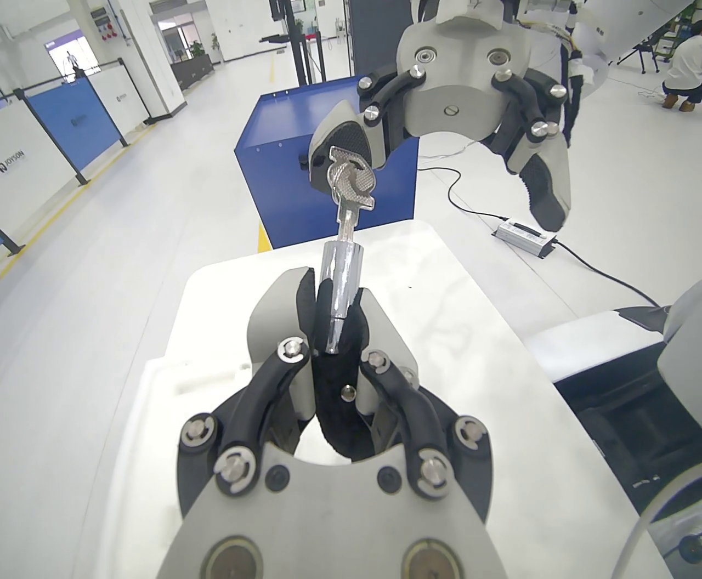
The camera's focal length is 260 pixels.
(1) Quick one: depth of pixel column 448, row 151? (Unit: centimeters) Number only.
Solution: 228
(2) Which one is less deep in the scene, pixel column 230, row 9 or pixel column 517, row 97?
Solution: pixel column 517, row 97
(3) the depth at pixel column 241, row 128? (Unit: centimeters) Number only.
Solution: 362
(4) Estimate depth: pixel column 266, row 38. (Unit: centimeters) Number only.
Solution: 210
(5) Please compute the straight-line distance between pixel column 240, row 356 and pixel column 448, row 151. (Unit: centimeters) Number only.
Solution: 258
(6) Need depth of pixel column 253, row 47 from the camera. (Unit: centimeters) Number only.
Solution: 539
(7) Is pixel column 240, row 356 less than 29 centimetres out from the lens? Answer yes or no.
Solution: no
